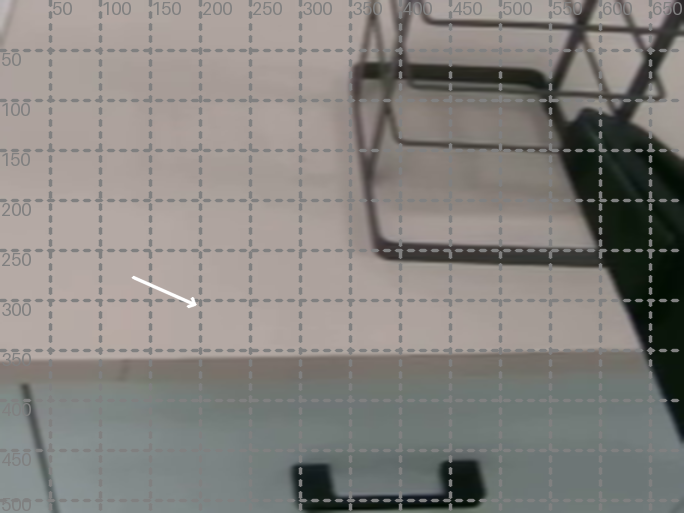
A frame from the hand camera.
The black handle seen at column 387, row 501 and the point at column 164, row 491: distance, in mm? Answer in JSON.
{"result_mm": 120}
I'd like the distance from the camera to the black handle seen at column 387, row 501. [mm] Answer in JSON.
{"result_mm": 456}
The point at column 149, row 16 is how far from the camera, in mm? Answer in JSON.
{"result_mm": 506}
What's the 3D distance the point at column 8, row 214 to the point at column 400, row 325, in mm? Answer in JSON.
{"result_mm": 190}
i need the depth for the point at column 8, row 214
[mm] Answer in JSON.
{"result_mm": 371}
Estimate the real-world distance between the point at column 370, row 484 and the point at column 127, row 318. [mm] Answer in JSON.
{"result_mm": 181}
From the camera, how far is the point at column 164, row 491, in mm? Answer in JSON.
{"result_mm": 432}
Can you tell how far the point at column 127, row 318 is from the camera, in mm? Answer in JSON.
{"result_mm": 340}
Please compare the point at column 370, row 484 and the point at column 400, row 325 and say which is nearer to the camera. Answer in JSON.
{"result": "point at column 400, row 325"}
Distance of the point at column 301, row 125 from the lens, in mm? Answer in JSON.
{"result_mm": 446}
